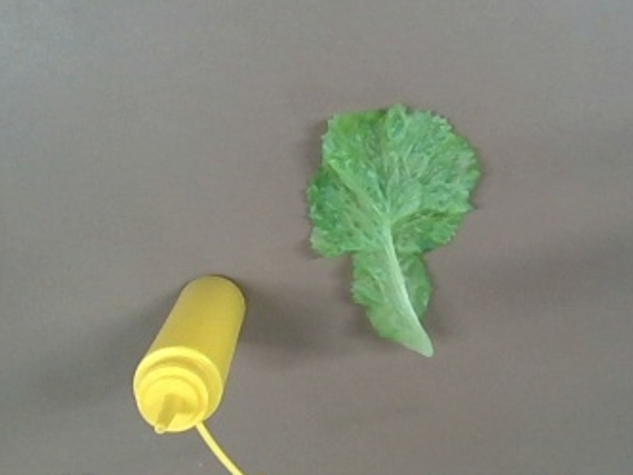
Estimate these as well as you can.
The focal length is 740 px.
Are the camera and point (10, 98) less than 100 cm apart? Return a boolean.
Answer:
True
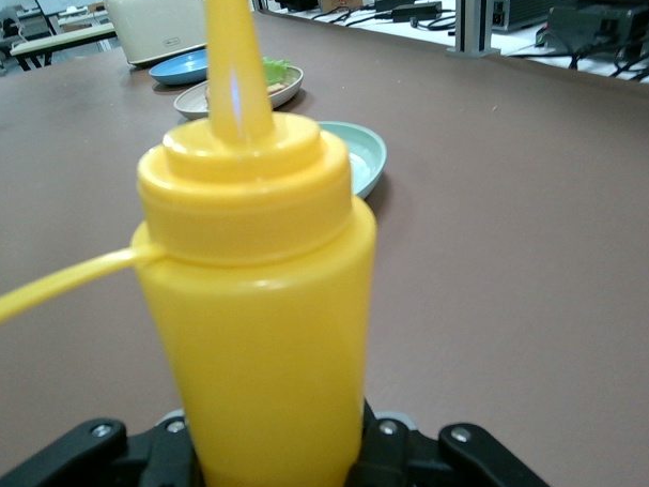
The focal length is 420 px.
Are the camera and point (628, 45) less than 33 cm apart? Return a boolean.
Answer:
False
